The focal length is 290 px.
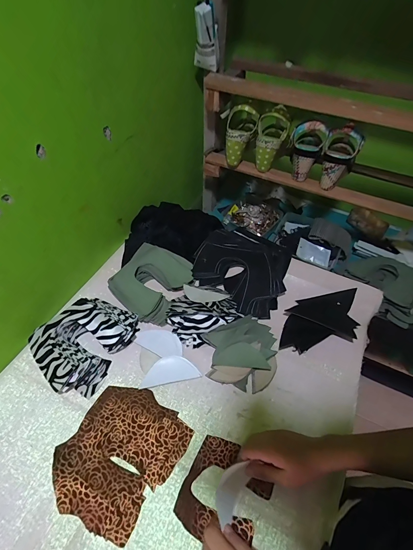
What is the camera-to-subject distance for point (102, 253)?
0.69 meters

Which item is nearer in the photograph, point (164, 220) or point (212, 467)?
point (212, 467)

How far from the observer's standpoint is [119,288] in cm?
62.7

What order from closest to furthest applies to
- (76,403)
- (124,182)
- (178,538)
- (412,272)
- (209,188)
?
(178,538), (76,403), (124,182), (412,272), (209,188)

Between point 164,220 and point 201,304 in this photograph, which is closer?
point 201,304

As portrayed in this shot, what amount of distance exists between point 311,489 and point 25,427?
1.542 feet

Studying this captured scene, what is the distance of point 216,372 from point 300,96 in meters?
0.61

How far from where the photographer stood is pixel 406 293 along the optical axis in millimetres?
785

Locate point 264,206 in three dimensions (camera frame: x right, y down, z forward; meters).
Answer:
(0.194, -0.231, 0.963)

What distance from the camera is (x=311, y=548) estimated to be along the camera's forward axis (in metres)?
0.40

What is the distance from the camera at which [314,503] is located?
42.6 cm

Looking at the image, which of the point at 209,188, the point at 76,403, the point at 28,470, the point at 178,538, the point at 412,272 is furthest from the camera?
the point at 209,188

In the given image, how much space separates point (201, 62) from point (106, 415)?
0.79 meters

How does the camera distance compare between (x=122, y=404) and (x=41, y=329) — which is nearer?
(x=122, y=404)

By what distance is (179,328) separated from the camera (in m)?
0.58

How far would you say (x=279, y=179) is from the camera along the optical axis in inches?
30.52

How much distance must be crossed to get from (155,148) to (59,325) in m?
0.55

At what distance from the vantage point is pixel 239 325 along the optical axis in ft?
1.92

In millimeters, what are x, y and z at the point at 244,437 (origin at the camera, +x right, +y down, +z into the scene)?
(64, 274, 484)

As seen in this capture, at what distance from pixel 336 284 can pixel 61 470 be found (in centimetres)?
63.6

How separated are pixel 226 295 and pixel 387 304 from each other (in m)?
0.49

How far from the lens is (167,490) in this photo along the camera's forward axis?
0.43m

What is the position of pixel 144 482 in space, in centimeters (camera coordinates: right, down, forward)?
(-9.4, 31.7, 43.9)
